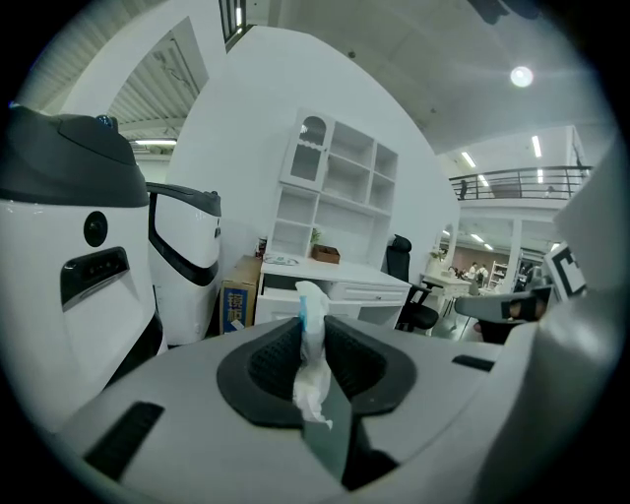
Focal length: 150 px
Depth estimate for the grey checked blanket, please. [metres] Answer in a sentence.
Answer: The camera can't see the grey checked blanket from here.
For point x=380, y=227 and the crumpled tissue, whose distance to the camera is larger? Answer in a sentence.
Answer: Of the pair point x=380, y=227 and the crumpled tissue, the one farther out is point x=380, y=227.
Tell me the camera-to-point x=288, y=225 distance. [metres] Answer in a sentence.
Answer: In this image, the depth of point x=288, y=225 is roughly 1.22 meters.
